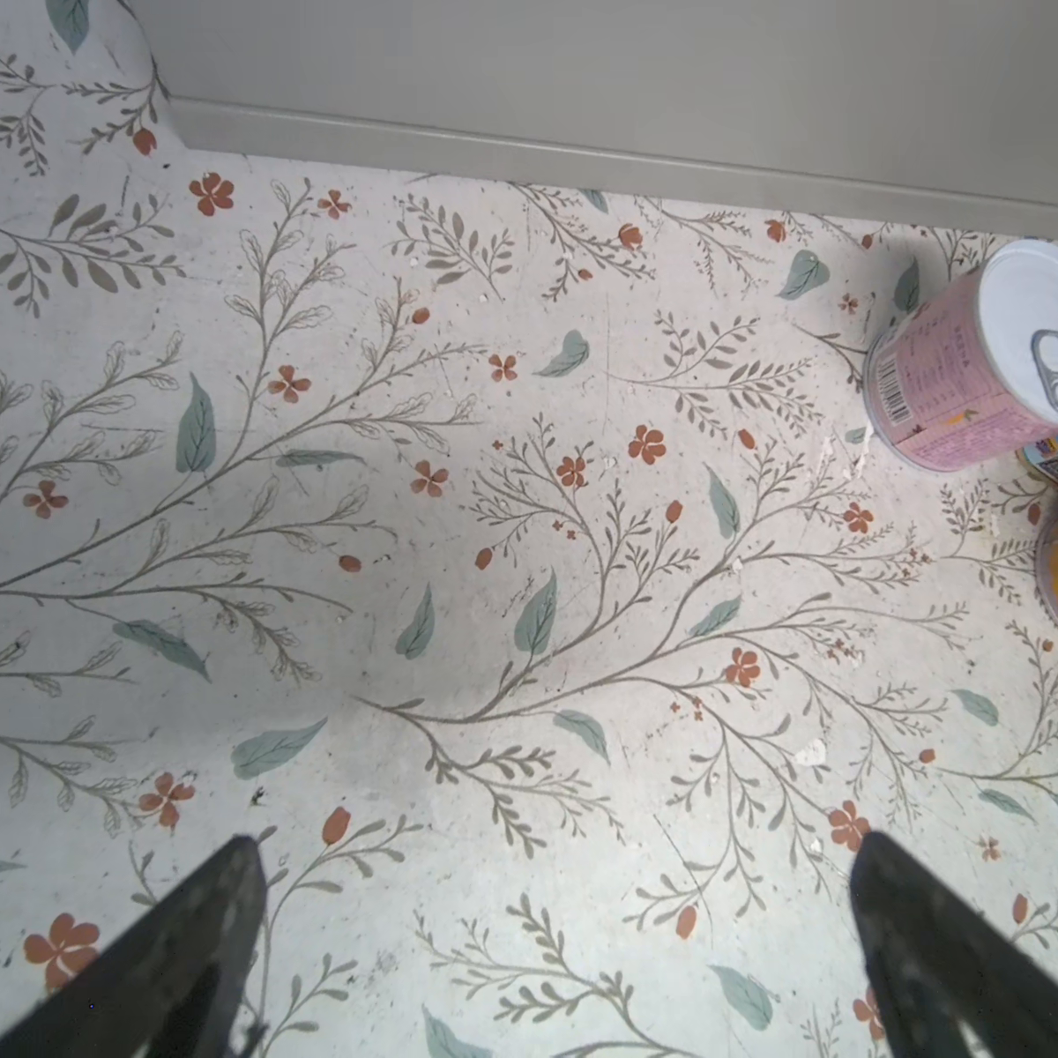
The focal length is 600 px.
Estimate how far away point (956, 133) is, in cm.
25.6
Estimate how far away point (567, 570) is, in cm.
23.8
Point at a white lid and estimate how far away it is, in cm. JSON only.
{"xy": [1039, 292], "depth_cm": 23.9}
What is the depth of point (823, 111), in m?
0.24
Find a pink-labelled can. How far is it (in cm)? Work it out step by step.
Location: (1003, 365)
Opposite edges: (961, 276), (1023, 445)
Size in the image = √((1023 − 961)² + (445 − 276)²) = 180 px
Actual size ≈ 6.8 cm
Distance from the camera = focal length × actual size / size in the image = 600 × 6.8 / 180 = 22.7 cm
